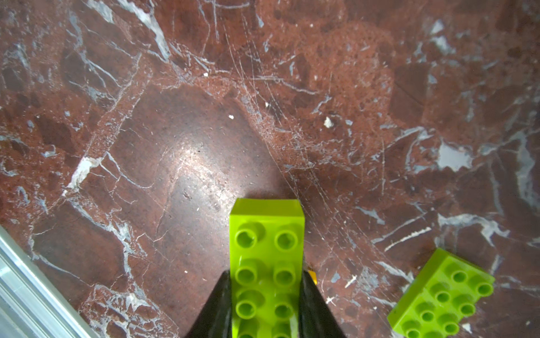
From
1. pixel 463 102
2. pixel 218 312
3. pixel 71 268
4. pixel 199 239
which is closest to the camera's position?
pixel 218 312

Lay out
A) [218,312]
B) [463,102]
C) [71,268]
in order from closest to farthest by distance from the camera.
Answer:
[218,312], [463,102], [71,268]

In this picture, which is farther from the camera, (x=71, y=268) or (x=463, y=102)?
(x=71, y=268)

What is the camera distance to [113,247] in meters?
0.17

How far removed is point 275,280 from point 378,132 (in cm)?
10.3

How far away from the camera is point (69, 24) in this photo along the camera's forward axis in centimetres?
13.4

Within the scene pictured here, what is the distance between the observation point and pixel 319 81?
11.9 cm

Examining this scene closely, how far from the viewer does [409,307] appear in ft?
0.43

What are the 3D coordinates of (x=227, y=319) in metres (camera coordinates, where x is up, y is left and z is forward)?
(-0.058, 0.016, 0.079)

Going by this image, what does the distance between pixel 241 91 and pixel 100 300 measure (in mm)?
226

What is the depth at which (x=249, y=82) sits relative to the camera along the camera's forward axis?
12.5cm

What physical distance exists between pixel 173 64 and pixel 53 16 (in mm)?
95

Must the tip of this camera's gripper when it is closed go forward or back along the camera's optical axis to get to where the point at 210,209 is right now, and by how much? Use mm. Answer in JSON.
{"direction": "forward", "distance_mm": 52}

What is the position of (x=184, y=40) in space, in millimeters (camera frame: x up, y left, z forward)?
(79, 53, 125)

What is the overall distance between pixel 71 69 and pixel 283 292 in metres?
0.20

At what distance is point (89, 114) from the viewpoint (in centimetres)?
14.5

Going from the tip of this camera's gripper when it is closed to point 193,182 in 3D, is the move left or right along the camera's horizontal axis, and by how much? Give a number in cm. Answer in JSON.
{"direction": "left", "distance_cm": 5.5}

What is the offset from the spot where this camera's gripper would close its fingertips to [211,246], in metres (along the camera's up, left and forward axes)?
(-0.007, 0.044, 0.058)

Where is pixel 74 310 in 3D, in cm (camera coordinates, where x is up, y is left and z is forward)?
(-13.2, 19.0, 18.9)

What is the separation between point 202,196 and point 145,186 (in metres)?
0.05

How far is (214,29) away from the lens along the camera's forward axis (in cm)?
12.2

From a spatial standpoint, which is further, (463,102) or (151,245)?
(151,245)

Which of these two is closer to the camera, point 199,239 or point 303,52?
point 303,52

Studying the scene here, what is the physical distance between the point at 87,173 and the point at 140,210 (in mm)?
53

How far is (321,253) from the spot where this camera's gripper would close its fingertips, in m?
0.06

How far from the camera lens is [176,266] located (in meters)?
0.16

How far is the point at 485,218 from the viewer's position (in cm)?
12.1
